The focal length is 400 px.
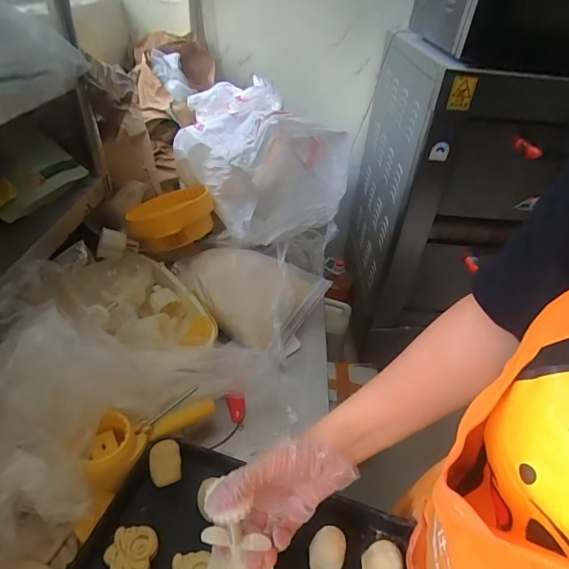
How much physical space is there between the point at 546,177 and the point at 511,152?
0.15 m

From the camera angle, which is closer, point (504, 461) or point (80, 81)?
point (504, 461)

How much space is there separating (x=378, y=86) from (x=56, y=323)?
1.43m

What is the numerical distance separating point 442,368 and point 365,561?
0.29 m

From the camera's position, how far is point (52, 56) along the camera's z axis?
68.0cm

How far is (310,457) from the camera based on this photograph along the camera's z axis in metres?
0.38

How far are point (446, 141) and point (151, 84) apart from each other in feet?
3.08

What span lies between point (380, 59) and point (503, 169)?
2.890 ft

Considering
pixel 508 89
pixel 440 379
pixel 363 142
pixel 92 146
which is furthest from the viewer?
pixel 363 142

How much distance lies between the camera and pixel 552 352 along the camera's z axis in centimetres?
23.7

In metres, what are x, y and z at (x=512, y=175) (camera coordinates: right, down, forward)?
(0.678, -0.323, 1.178)

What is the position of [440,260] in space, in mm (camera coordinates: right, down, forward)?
(556, -86, 1414)

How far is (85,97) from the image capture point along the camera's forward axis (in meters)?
0.79

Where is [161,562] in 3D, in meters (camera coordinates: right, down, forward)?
(-0.154, 0.349, 0.497)

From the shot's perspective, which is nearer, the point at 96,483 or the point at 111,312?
the point at 96,483

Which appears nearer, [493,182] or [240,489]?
[240,489]

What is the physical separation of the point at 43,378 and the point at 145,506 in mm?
224

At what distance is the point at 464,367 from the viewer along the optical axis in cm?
38.6

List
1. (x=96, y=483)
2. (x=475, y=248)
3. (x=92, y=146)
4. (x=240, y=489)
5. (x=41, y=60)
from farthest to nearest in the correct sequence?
(x=475, y=248) → (x=92, y=146) → (x=41, y=60) → (x=96, y=483) → (x=240, y=489)

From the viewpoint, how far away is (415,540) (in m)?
0.47

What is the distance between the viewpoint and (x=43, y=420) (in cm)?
48.9

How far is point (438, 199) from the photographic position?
1214 millimetres

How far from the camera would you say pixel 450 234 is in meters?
1.31
